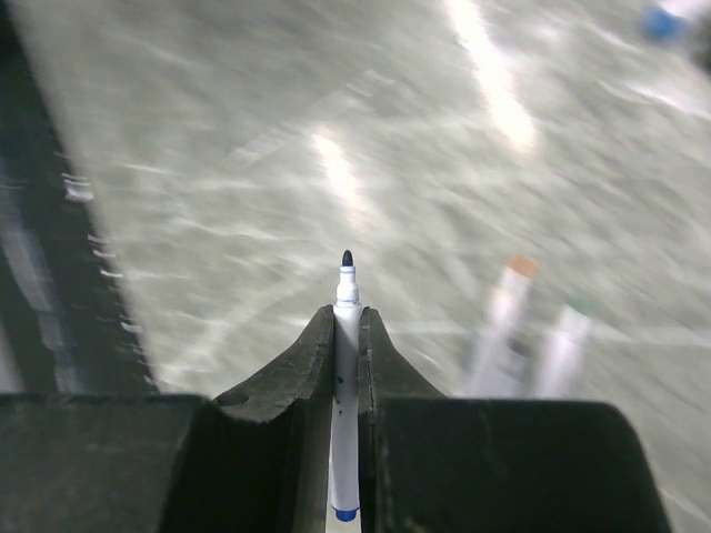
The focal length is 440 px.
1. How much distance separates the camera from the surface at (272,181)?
It's about 248 millimeters away.
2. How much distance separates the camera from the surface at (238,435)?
It's about 41 millimeters away.
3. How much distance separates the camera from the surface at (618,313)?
It's about 201 millimeters away.
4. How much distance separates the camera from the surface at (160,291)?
It's about 277 millimeters away.
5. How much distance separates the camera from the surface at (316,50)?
It's about 234 millimeters away.
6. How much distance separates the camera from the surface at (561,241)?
It's about 206 millimeters away.
